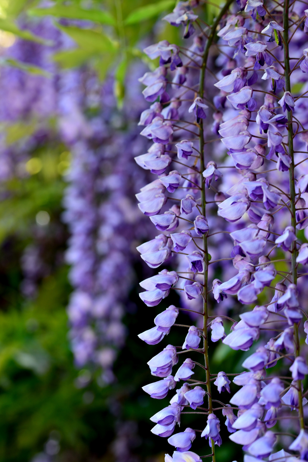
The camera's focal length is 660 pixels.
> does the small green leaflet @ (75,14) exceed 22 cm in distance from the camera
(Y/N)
Y.
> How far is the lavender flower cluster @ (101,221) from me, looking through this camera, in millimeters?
804 mm.
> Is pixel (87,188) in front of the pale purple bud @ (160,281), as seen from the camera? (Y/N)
N.
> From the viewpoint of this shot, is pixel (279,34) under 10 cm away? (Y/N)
N.
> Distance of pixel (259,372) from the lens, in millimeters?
296 mm.
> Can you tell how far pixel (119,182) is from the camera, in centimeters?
77.4 cm.
